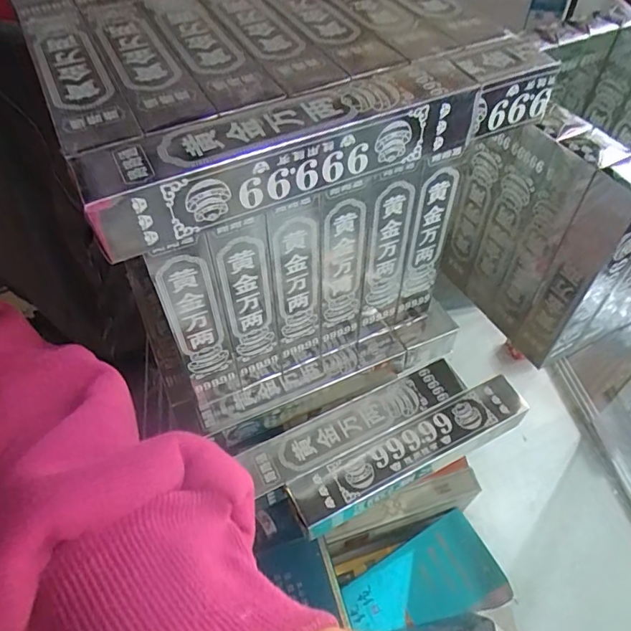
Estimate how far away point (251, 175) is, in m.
0.278
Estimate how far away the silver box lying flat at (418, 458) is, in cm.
45.4
